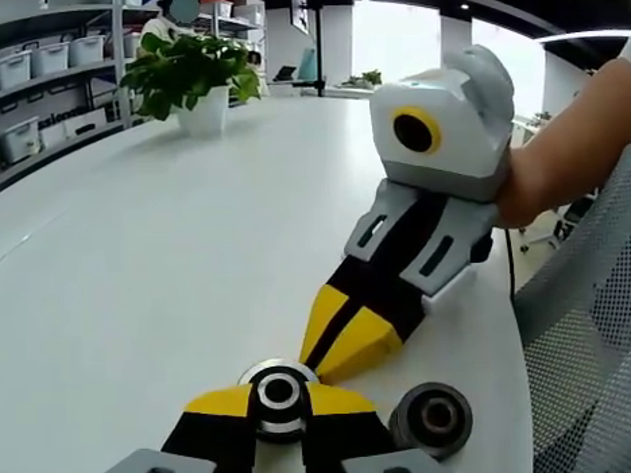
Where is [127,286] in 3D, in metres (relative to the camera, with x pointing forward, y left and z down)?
(0.197, 0.155, 0.039)

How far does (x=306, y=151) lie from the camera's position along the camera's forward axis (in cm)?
51.0

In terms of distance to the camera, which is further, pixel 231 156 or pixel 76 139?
pixel 76 139

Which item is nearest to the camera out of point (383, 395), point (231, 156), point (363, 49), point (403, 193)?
point (383, 395)

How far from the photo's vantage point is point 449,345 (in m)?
0.162

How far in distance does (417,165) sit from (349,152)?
0.378 m

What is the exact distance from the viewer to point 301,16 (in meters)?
1.536

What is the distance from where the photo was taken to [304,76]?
5.824 ft

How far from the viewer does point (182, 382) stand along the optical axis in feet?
0.436

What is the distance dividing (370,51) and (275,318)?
542.1cm

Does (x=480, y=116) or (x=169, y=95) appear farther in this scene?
(x=169, y=95)

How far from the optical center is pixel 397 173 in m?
0.171

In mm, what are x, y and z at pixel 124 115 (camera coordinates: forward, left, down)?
(1842, 1552, -1056)

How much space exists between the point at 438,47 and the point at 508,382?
219.73 inches

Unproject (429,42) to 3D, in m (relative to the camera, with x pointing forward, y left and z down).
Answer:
(3.946, -2.082, -3.481)

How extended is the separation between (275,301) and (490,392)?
156 mm

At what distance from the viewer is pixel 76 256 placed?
0.227 metres

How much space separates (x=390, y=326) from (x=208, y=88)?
0.681 meters

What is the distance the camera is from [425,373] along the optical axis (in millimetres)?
145

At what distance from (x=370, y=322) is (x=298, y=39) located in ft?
18.039

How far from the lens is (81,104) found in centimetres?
175.3

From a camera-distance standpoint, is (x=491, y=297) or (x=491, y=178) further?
(x=491, y=297)

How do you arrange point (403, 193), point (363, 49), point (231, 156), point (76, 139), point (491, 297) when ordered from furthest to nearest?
1. point (363, 49)
2. point (76, 139)
3. point (231, 156)
4. point (491, 297)
5. point (403, 193)
